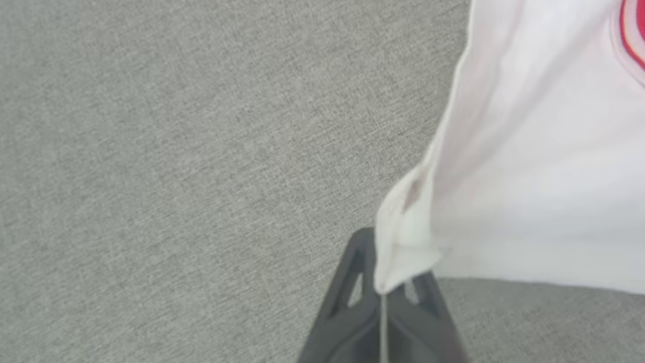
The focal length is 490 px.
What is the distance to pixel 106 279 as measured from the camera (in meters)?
0.221

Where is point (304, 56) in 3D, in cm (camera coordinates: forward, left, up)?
(23.1, 0.8, 5.8)

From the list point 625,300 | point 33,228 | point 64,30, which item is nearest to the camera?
point 625,300

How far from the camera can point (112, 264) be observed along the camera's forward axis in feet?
0.728

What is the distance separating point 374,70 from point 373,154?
0.132ft

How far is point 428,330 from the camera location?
0.255 ft

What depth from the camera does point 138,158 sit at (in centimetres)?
23.7

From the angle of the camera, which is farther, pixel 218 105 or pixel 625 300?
pixel 218 105

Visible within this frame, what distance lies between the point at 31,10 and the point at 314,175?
0.682 ft

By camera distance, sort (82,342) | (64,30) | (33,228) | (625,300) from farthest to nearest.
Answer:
1. (64,30)
2. (33,228)
3. (82,342)
4. (625,300)

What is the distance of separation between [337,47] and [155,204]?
0.352ft

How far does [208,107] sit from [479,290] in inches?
5.76

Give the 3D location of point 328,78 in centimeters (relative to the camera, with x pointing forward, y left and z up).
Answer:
(22.3, -0.3, 4.6)

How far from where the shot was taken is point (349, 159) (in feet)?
0.678

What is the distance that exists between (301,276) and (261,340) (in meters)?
0.029

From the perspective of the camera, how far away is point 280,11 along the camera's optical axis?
0.245 meters

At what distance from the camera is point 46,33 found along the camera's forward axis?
0.953ft

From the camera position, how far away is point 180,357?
20.0cm

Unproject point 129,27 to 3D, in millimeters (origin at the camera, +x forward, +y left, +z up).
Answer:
(271, 99, 79)

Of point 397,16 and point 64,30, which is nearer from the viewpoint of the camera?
point 397,16

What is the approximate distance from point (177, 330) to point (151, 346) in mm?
12

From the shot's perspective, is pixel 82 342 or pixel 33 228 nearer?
pixel 82 342

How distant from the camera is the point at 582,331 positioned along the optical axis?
16.2 centimetres
